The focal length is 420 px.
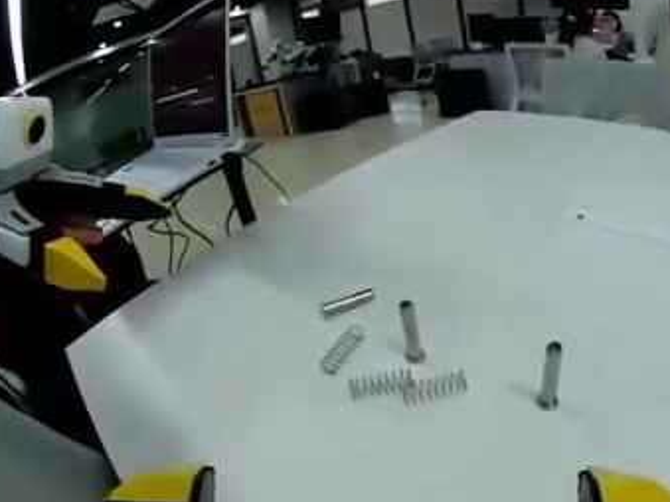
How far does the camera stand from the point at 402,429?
282mm

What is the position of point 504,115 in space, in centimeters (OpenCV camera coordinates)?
(46.0, -38.8, 105.6)

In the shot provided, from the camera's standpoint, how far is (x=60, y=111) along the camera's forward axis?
4.827m

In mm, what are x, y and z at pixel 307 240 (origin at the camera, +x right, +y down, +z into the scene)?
(-40, -16, 604)

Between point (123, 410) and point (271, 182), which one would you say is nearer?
point (123, 410)

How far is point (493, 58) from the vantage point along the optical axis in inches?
158.66

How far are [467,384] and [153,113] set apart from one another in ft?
2.613

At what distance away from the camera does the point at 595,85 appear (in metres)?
1.044

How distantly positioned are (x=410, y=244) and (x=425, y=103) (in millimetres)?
4893

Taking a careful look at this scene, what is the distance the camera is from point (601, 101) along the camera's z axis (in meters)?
1.043

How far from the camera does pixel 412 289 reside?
43.6 cm

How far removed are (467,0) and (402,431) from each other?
6017mm

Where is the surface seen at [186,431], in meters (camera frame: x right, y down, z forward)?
(-0.135, 0.154, 0.328)

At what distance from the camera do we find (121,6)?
181.97 inches

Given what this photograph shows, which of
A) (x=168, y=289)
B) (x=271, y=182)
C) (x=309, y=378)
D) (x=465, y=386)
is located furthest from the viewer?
(x=271, y=182)

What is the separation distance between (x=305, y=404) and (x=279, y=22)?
6.498 metres

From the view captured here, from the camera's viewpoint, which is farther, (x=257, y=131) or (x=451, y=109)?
(x=257, y=131)

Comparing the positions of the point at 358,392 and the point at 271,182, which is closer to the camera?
the point at 358,392

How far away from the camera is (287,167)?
3968mm

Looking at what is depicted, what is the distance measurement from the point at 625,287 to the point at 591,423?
0.590 feet

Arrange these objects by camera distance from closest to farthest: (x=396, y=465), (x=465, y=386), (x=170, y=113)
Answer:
(x=396, y=465) → (x=465, y=386) → (x=170, y=113)

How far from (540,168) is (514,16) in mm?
5121

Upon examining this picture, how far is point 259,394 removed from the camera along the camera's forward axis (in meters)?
0.351
